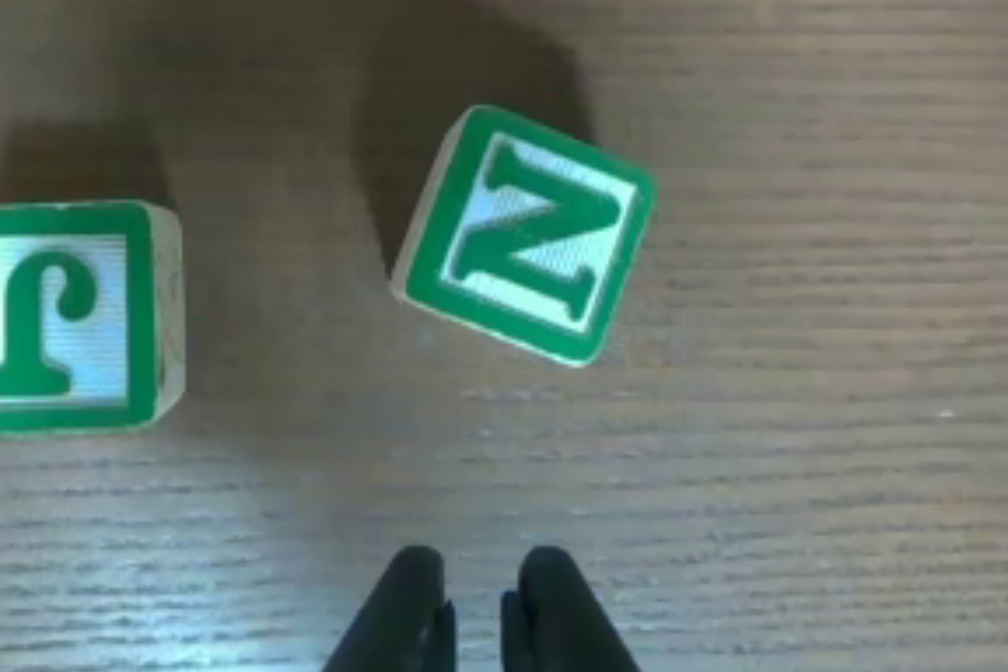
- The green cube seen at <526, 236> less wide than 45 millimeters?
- Yes
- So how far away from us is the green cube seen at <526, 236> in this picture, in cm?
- 15.7 centimeters
